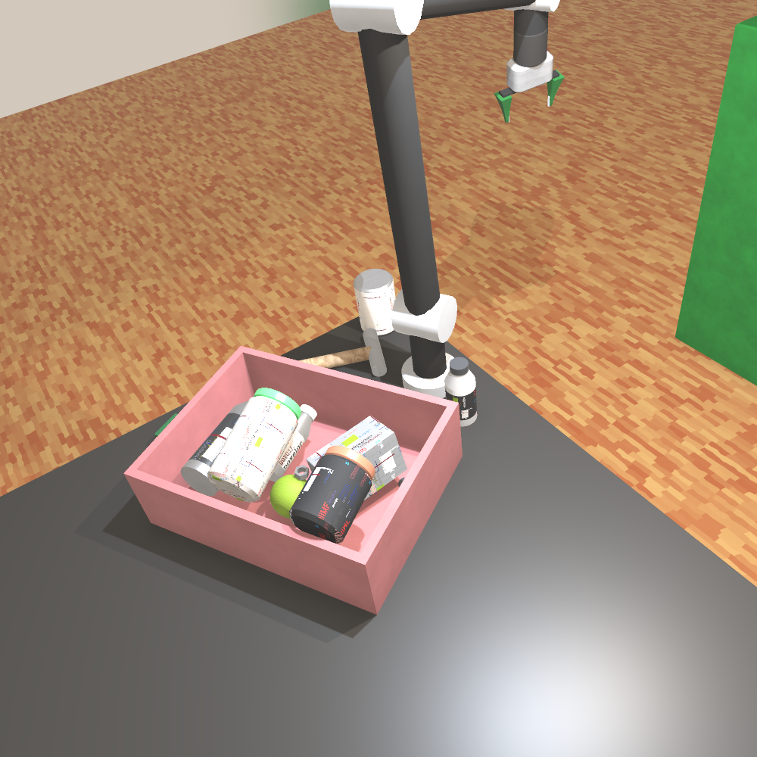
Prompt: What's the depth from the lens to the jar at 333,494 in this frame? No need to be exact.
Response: Around 0.95 meters.

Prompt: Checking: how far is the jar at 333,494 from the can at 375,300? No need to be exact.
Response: Around 0.51 meters.

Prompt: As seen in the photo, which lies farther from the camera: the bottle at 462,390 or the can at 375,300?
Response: The can.

